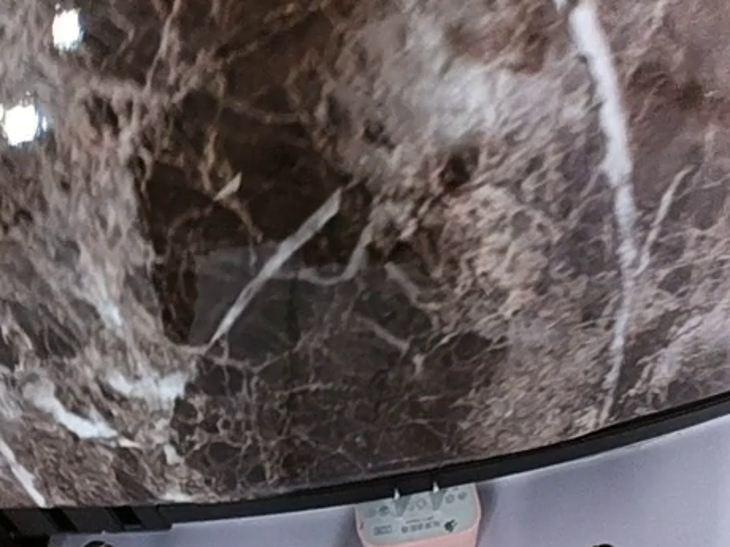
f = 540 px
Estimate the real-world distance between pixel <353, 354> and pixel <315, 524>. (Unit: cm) 13 cm.
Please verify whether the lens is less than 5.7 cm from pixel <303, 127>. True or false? False.
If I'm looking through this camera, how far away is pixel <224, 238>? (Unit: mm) 101 mm.
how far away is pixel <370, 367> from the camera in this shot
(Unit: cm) 12 cm.
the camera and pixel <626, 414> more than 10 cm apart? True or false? True.
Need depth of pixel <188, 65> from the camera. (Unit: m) 0.08 m.
